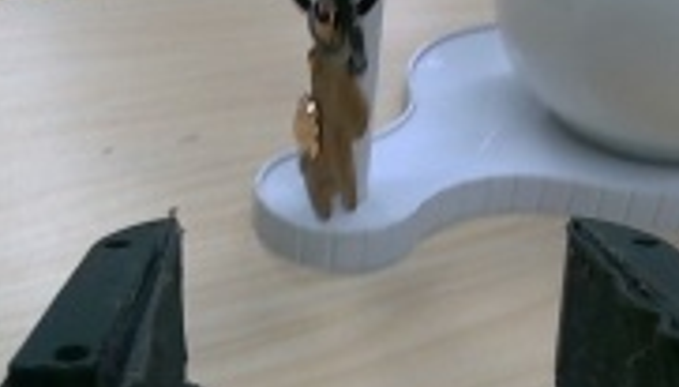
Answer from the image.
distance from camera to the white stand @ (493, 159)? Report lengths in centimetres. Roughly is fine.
Looking through the camera, the white stand @ (493, 159) is about 30 centimetres away.
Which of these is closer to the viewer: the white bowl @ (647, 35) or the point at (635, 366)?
From the camera's viewpoint, the closer of the white bowl @ (647, 35) and the point at (635, 366) is the point at (635, 366).
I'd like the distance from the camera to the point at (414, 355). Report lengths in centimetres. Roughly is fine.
From the look of it, the point at (414, 355) is 23 centimetres from the camera.
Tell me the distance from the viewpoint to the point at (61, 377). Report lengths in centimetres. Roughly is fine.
The point at (61, 377) is at a depth of 7 centimetres.
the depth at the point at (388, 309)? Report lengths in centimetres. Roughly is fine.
In this image, the depth of the point at (388, 309) is roughly 25 centimetres.
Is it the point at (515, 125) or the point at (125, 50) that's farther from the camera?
Of the point at (515, 125) and the point at (125, 50), the one with the larger depth is the point at (125, 50).
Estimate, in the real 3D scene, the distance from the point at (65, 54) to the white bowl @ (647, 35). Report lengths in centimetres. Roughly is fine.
The direct distance between the point at (65, 54) and the white bowl @ (647, 35) works out to 27 centimetres.
